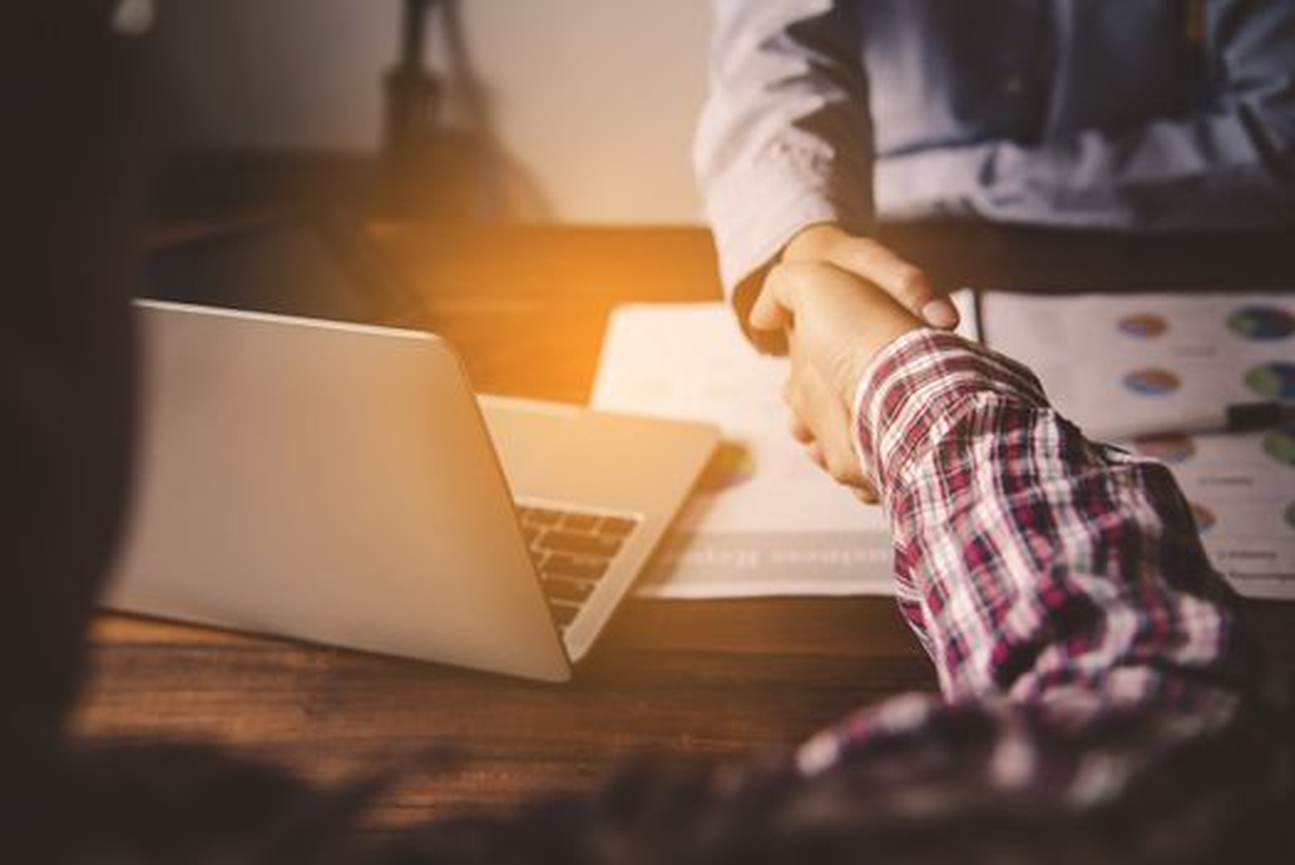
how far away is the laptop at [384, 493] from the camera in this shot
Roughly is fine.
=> 36 in
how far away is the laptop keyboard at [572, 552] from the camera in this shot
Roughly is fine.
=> 41 in
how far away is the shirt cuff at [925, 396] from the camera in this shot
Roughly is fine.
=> 37 in
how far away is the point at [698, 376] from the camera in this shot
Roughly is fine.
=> 49 in
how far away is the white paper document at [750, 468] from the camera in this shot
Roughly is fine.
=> 45 in
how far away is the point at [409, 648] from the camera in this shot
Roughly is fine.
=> 38 in
